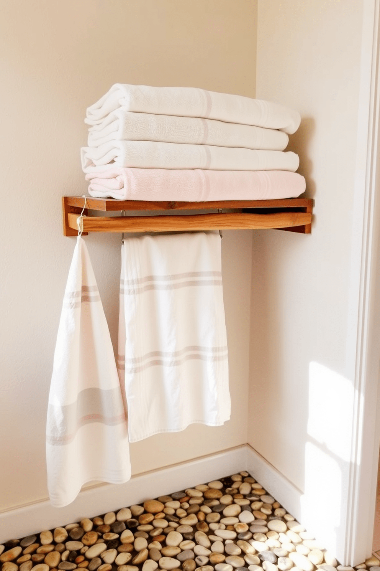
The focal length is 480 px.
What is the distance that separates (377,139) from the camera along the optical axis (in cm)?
117

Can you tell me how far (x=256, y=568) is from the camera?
1363mm

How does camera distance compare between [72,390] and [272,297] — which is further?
[272,297]

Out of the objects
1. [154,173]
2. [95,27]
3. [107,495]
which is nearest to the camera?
[154,173]

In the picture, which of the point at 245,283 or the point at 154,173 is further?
the point at 245,283

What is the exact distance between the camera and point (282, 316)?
1570 mm

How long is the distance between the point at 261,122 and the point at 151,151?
340 mm

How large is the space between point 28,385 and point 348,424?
0.91 meters

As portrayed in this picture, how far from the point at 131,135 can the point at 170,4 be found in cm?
57

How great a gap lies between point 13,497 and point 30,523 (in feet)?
0.35

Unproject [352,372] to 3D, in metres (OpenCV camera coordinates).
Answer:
(0.43, 0.23, 1.29)

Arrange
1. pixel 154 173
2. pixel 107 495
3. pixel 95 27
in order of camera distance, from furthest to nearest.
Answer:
pixel 107 495 → pixel 95 27 → pixel 154 173

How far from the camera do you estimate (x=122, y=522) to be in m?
1.54

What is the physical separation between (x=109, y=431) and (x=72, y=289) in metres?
0.43

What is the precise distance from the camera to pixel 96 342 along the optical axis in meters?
1.32

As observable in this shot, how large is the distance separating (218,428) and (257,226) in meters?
0.81

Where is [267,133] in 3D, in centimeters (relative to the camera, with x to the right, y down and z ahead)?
(21, -41, 129)

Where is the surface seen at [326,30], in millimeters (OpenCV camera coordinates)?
(366, -682, 1287)

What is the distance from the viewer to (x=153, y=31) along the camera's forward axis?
1.40m

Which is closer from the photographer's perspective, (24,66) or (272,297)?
(24,66)

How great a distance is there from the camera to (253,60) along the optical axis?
5.18 feet

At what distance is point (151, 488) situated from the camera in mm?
1648

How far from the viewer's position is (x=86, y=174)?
52.1 inches
